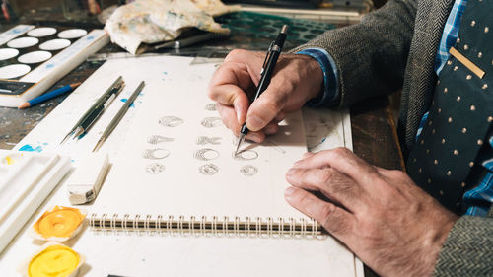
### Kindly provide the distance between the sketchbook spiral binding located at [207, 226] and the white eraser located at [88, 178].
0.11 m

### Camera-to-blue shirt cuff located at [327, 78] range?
0.58 m

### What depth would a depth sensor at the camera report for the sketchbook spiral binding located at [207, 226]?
0.42 m

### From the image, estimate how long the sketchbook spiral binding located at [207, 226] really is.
0.18 m

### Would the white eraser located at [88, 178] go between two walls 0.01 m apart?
No

